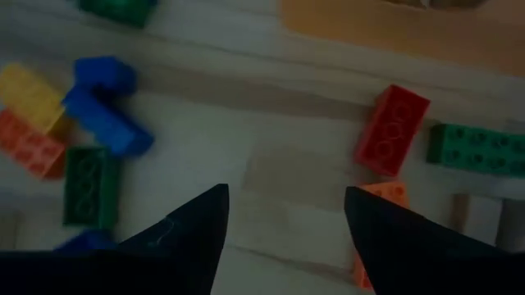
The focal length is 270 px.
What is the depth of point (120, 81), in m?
0.211
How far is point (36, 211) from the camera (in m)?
0.232
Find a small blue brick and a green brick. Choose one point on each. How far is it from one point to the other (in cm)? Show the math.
Small blue brick: at (119, 134), depth ≈ 19.8 cm
Green brick: at (92, 165), depth ≈ 21.0 cm
Offset in the image plane ≈ 3.7 cm
Depth offset = 21.0 - 19.8 = 1.2 cm
Total distance = sqrt(offset in the image plane^2 + depth offset^2) = sqrt(3.7^2 + 1.2^2) = 3.9 cm
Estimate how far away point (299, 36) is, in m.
0.228
